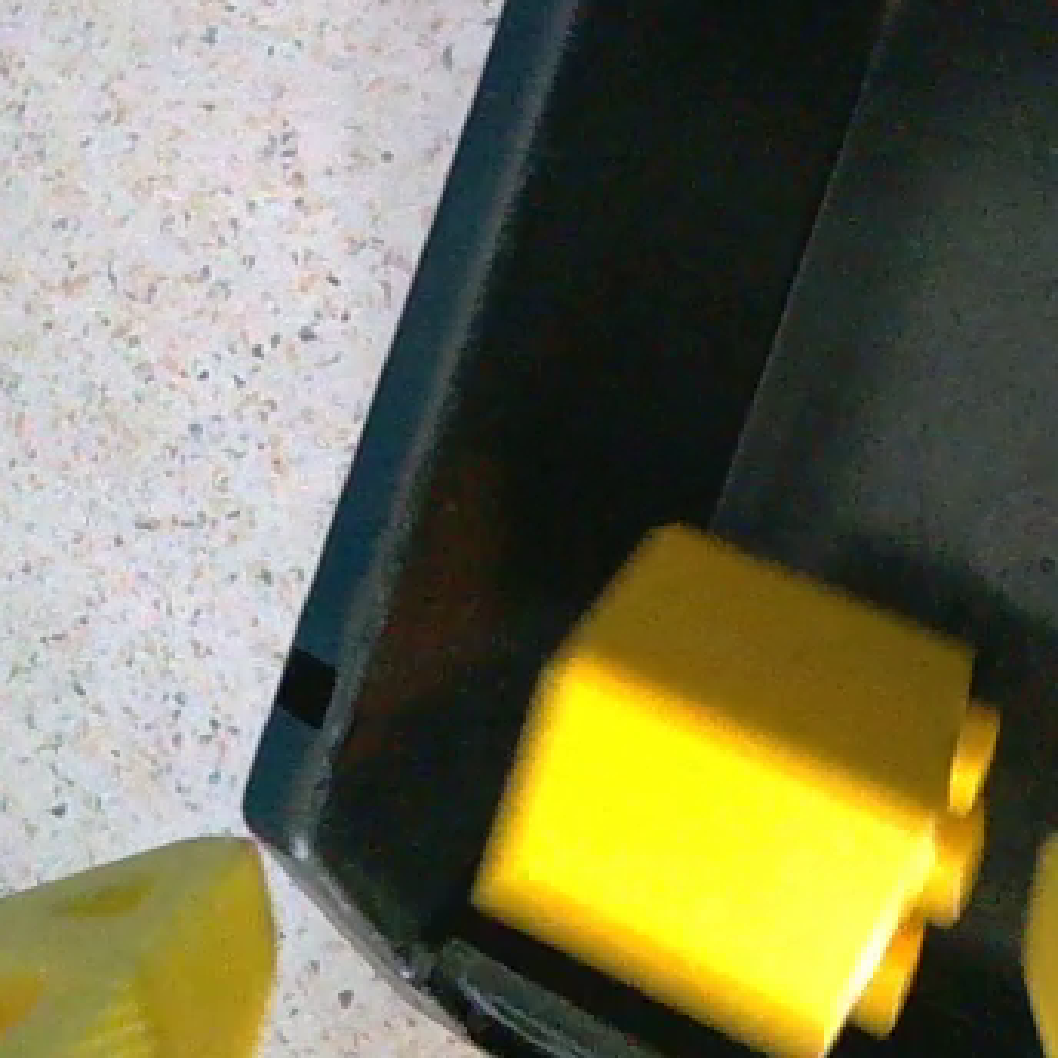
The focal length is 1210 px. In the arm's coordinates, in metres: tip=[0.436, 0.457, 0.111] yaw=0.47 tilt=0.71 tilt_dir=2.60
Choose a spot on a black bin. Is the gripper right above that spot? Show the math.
Black bin: at (570, 315)
Where the gripper would land: (780, 827)
Gap right in the image ≈ -0.022 m
Gap up in the image ≈ 0.054 m
Image right, in the arm's axes = (cos(yaw), sin(yaw)) = (cos(0.47), sin(0.47)) = (0.892, 0.453)
Image up, in the arm's axes = (-sin(yaw), cos(yaw)) = (-0.453, 0.892)
Move = gap right · image right + gap up · image up = -0.022 · (0.892, 0.453) + 0.054 · (-0.453, 0.892) = (-0.044, 0.038) m
Goal = tip + move = (0.436, 0.457) + (-0.044, 0.038) = (0.392, 0.495) m
Distance to move = √((-0.044)² + 0.038²) = 0.058 m
Lined up (within 0.02 m)? 0.058 ≥ 0.02, so no
